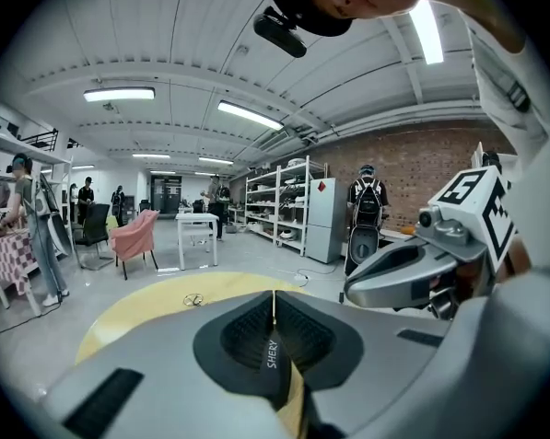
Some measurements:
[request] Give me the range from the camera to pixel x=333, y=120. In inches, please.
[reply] 98.5 in.
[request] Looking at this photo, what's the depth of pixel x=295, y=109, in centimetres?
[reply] 216.6 cm.
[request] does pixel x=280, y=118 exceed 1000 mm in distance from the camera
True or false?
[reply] True.
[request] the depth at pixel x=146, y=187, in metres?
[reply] 5.017 m.
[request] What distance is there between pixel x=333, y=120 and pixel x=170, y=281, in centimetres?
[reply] 354.2 cm.
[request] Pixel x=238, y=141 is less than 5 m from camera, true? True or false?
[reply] True.
